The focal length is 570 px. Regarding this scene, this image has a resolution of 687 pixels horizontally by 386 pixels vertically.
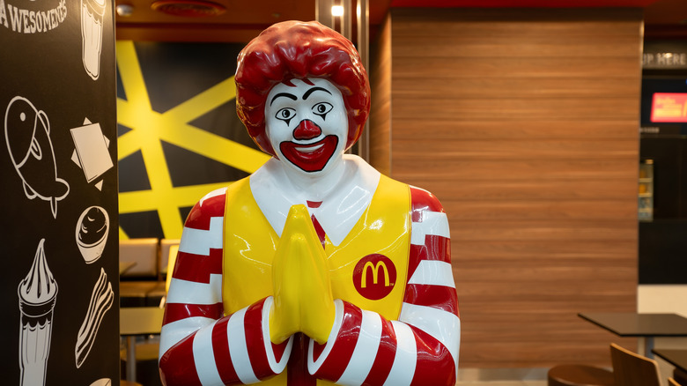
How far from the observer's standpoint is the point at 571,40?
4.20 m

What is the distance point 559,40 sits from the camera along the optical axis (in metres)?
4.20

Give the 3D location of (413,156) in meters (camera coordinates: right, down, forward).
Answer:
(0.52, -0.27, 4.25)

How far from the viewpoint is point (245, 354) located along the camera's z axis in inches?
43.2

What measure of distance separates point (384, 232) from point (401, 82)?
123 inches

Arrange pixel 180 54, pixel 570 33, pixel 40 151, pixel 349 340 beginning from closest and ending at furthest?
pixel 349 340
pixel 40 151
pixel 570 33
pixel 180 54

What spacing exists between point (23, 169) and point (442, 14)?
3.49 meters

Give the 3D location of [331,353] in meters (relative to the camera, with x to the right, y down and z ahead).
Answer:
(-0.02, 0.30, 1.07)

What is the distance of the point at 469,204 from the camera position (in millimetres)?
4285

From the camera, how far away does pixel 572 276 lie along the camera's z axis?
14.2 feet

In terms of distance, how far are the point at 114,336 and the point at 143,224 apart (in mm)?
4671

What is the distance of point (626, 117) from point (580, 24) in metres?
0.77

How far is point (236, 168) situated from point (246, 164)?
11 cm

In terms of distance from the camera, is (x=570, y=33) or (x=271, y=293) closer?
(x=271, y=293)

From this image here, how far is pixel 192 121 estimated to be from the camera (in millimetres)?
6023

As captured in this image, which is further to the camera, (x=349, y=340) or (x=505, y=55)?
(x=505, y=55)

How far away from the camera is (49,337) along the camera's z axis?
1322 mm

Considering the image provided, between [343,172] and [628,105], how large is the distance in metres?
3.69

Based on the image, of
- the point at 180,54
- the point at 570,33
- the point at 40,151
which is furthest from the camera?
the point at 180,54

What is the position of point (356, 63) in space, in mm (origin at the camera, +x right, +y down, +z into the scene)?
(27, -268, 1189)

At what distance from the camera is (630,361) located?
2.64m

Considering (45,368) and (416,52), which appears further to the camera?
(416,52)

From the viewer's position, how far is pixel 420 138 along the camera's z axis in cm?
425
